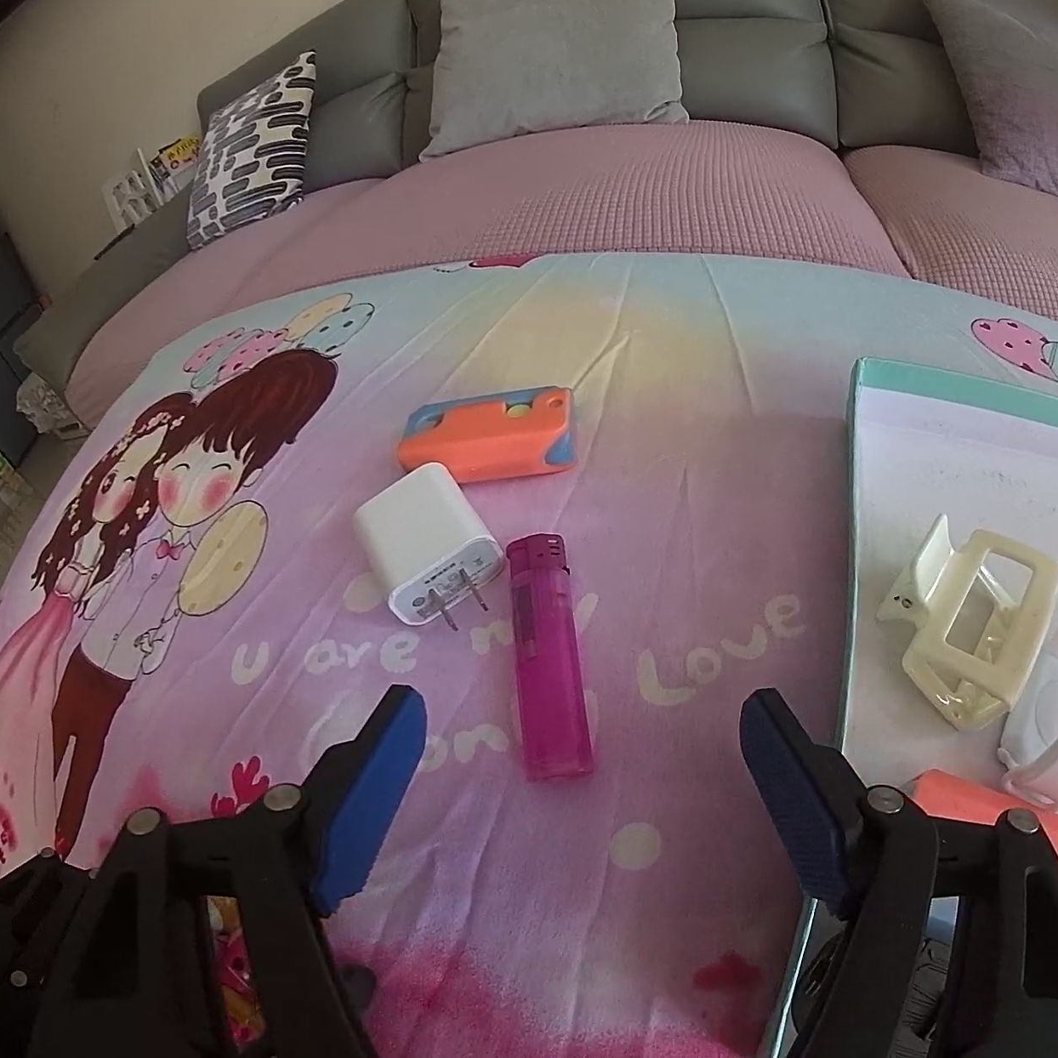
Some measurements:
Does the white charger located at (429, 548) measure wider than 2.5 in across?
nope

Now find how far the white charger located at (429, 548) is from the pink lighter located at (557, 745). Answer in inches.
approx. 2.9 in

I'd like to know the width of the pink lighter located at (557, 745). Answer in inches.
approx. 0.7 in

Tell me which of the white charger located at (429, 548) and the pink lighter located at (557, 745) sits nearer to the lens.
the pink lighter

